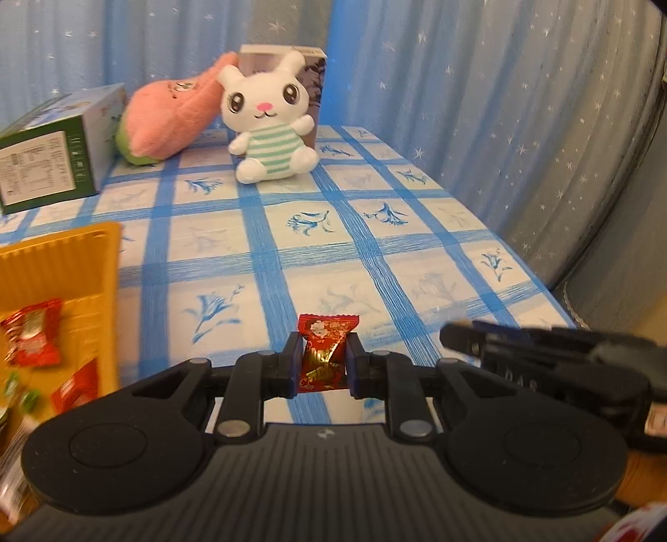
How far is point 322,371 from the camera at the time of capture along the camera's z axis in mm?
139

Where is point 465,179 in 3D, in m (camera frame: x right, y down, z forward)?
(0.413, -0.247, 0.827)

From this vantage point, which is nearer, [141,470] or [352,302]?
[141,470]

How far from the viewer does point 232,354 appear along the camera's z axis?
24.0 centimetres

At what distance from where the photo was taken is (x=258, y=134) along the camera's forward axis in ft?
1.284

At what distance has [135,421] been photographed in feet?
0.180

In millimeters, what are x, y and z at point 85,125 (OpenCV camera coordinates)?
(-324, -187, 297)

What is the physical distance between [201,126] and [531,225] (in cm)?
115.0

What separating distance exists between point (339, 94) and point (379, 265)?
1.712 feet

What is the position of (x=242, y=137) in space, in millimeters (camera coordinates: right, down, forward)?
(-114, -175, 398)

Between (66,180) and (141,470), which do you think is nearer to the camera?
(141,470)

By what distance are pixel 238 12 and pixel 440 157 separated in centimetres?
61.9

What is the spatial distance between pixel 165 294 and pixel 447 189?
0.764 metres

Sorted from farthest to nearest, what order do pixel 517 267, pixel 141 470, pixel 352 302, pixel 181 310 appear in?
1. pixel 517 267
2. pixel 352 302
3. pixel 181 310
4. pixel 141 470

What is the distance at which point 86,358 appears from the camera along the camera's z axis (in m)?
0.201

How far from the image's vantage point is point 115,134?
0.420 meters

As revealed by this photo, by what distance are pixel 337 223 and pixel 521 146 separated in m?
0.770

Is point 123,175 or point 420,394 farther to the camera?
point 123,175

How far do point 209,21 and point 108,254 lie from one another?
63.1 cm

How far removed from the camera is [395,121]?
2.305 feet

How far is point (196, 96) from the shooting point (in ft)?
1.335

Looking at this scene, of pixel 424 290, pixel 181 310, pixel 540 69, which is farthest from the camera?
pixel 540 69

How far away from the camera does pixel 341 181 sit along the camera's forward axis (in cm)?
46.9
